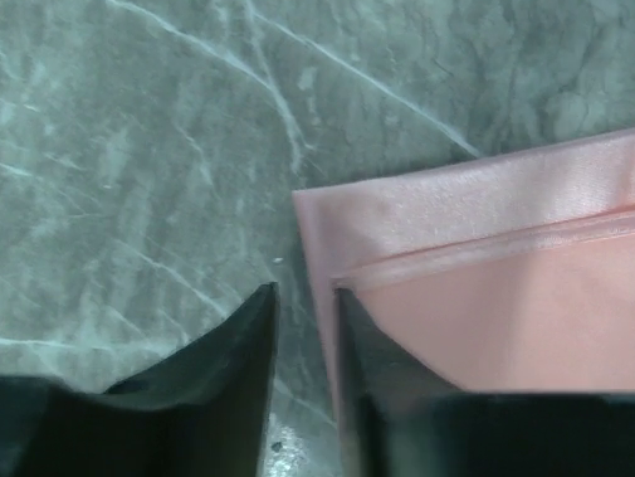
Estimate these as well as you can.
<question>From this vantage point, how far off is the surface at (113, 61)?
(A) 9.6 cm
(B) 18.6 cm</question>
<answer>B</answer>
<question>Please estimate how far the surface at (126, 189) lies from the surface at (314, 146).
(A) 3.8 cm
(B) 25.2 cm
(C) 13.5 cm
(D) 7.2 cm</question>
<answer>D</answer>
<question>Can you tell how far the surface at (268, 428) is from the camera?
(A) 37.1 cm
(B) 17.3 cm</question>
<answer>B</answer>
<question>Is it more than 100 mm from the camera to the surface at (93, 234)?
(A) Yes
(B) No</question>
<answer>A</answer>
